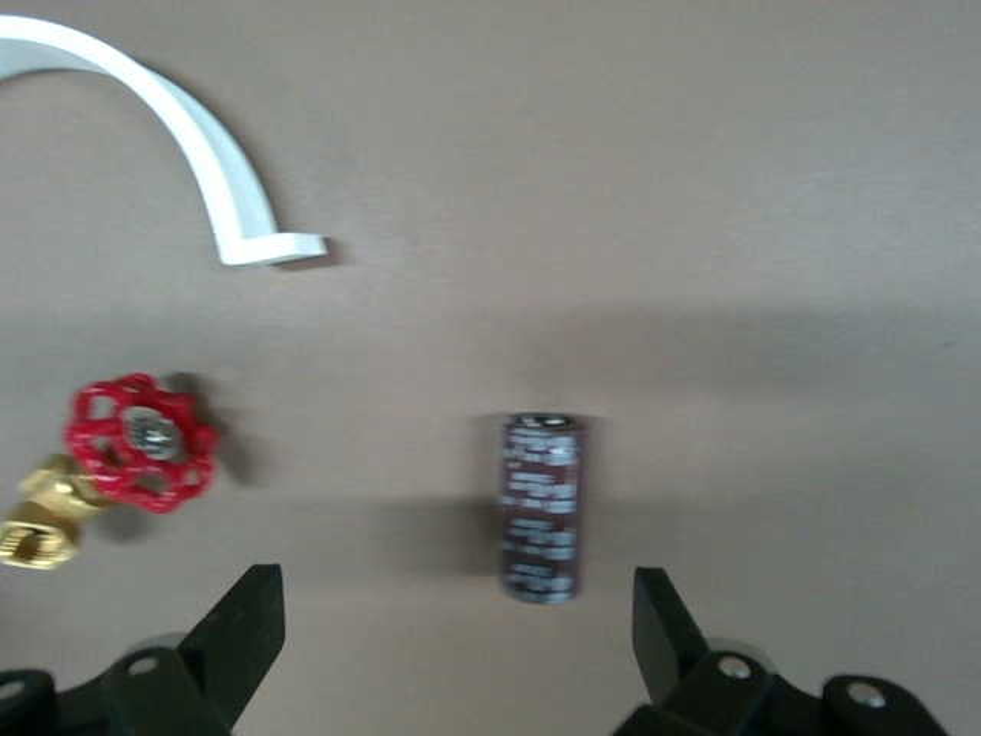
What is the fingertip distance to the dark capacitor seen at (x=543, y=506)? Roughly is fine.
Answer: approximately 5 centimetres
